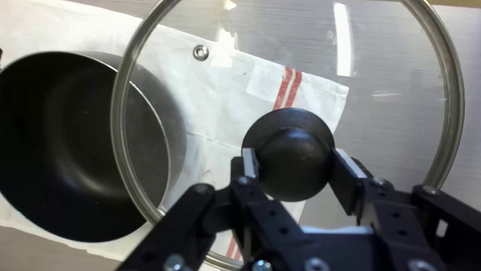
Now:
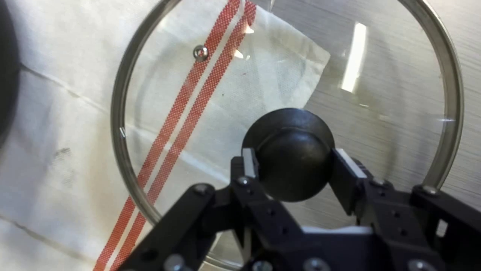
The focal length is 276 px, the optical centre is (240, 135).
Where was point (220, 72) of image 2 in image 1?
hidden
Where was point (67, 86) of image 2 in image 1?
[206, 136]
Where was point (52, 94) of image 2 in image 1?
[198, 142]
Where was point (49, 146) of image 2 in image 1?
[199, 170]
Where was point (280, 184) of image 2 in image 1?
moved
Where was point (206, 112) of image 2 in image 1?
hidden
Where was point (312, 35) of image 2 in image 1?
[336, 79]
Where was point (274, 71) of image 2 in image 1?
[318, 104]
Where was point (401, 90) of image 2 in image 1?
[397, 97]
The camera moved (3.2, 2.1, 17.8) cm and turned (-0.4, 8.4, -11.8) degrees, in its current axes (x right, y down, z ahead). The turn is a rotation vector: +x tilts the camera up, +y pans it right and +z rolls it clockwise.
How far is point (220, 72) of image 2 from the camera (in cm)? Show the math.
In image 1: hidden, so can't triangulate
Depth ≈ 22.2 cm
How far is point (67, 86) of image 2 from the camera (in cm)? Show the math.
In image 1: (206, 136)
Lens distortion: small
Without the rotation = (206, 136) rotated by (0.4, -8.4, 11.8) degrees = (165, 123)
Shift in x = 165 - 67 = 98 px
Pixels from centre = 165 - 240 = -75 px
Depth = (focal length · move right - pixels from centre · move ahead) / shift = (276 · 3.2 - (-75) · 17.8) / 98 = (883.2 - (-1335)) / 98 = 2218.2 / 98 = 22.6 cm
